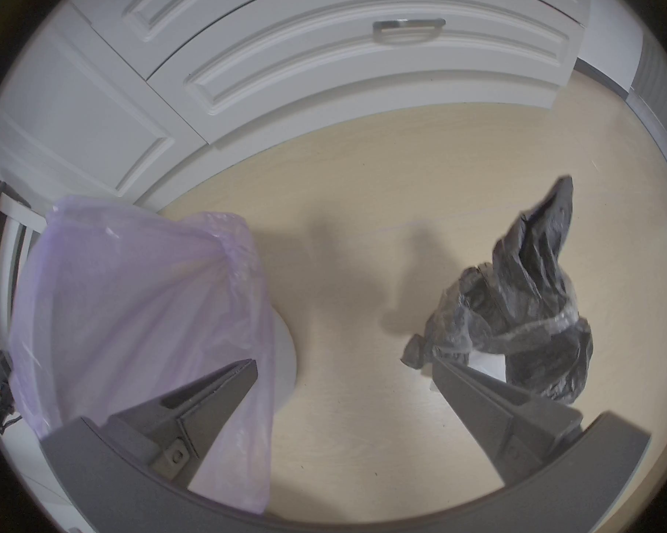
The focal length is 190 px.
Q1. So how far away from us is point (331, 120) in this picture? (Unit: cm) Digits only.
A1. 31.8

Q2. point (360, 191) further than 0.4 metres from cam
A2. No

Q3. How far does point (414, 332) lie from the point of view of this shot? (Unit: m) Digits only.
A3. 0.198

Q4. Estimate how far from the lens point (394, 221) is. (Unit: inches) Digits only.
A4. 9.4

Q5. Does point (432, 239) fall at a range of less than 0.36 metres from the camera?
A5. Yes

